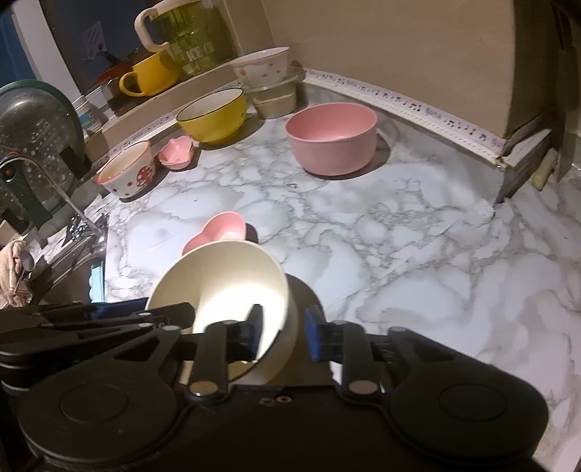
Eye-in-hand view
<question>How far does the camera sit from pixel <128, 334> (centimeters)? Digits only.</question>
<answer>10.9</answer>
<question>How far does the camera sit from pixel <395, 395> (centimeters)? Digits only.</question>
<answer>5.1</answer>
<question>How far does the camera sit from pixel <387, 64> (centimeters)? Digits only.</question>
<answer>26.0</answer>
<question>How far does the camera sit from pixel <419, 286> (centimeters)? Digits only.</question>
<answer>20.0</answer>
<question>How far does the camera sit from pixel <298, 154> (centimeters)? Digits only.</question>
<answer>30.4</answer>
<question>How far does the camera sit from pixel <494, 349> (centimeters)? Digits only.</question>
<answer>14.7</answer>
